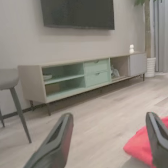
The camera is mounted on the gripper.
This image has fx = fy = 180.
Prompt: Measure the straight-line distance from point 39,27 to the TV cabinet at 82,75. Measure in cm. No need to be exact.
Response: The distance is about 69 centimetres.

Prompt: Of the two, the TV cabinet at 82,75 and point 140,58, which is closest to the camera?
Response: The TV cabinet at 82,75 is closer.

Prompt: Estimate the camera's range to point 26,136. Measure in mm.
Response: 1426 millimetres or so.

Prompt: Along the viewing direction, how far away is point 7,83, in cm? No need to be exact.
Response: Its depth is about 118 centimetres.

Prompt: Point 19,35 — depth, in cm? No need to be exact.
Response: Estimated at 198 centimetres.

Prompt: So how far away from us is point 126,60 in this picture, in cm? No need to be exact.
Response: Roughly 271 centimetres from the viewpoint.

